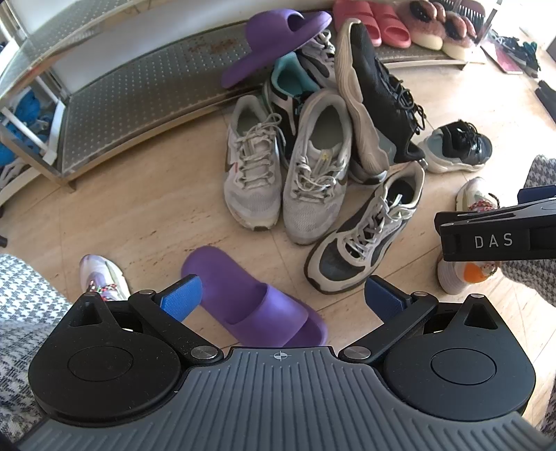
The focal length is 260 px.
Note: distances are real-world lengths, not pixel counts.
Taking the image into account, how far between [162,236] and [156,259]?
1.68 inches

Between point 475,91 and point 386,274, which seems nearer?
point 386,274

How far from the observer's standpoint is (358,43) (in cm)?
26.1

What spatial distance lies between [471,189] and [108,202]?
75.5cm

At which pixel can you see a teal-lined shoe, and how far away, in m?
(295, 87), 0.420 m

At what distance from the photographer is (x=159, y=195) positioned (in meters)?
0.469

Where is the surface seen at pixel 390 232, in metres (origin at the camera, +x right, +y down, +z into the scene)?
(0.163, 0.017, 0.376)

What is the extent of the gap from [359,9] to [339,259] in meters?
0.635

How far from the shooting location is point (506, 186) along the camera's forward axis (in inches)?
19.09

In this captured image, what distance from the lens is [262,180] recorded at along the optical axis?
0.429 meters

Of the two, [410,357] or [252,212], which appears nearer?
[410,357]

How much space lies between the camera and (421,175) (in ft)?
1.224

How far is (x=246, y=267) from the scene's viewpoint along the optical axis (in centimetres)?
42.9

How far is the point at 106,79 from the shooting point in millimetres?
519

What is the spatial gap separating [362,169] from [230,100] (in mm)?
291

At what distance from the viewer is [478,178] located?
44.5cm

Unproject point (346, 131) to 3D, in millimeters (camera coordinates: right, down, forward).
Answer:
(90, -126, 348)

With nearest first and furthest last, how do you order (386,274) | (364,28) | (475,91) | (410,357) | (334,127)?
(410,357) < (364,28) < (334,127) < (386,274) < (475,91)
